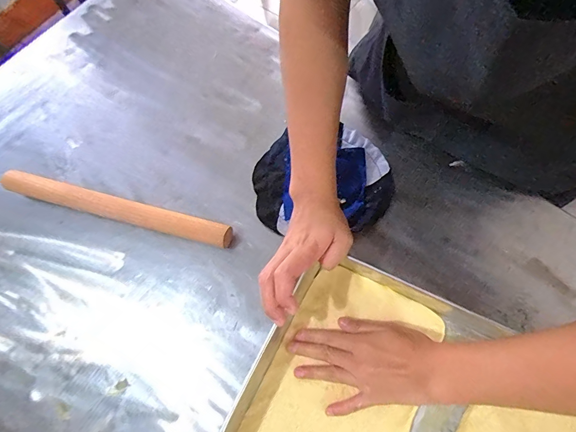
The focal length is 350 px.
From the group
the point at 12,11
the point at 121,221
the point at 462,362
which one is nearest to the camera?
the point at 462,362

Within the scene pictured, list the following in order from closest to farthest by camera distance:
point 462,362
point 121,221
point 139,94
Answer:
point 462,362
point 121,221
point 139,94

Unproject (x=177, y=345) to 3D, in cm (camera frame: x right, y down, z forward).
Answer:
(-12.6, 14.9, 41.8)

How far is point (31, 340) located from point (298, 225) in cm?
34.6

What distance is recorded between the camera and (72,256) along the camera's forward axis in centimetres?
46.3

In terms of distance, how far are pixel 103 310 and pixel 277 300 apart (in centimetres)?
24.2

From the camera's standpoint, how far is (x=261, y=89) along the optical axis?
51.2 cm

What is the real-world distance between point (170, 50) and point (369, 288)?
1.555ft

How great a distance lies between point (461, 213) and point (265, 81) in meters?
0.33

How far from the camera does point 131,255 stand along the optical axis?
455 millimetres

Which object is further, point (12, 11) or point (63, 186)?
point (12, 11)

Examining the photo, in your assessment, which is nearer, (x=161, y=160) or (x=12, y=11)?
(x=161, y=160)

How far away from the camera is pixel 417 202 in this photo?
1.420ft

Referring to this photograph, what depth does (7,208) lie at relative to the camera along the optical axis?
503 mm

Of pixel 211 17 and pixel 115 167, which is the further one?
pixel 211 17

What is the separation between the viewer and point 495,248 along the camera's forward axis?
1.310 ft

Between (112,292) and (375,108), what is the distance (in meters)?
0.40

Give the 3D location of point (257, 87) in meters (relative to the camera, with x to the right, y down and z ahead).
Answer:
(-0.042, -0.187, 0.515)

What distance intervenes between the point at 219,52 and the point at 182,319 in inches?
15.44

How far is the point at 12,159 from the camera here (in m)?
0.53

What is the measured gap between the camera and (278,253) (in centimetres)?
34.1

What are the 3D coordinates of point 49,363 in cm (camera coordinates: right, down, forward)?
(-27.0, 16.8, 42.7)

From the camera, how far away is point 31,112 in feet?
1.81
